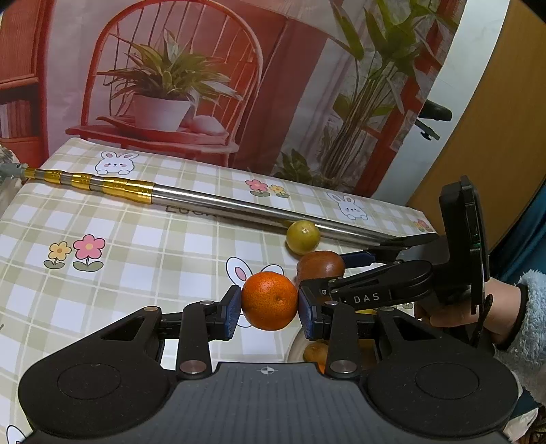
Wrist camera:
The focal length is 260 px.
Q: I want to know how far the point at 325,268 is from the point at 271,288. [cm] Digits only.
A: 14.2
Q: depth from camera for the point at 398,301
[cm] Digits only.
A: 17.8
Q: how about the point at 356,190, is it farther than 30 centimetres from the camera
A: Yes
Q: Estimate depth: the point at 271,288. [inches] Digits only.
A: 5.8
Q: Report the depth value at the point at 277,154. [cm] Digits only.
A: 69.1
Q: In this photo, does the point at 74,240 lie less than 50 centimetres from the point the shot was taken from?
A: Yes
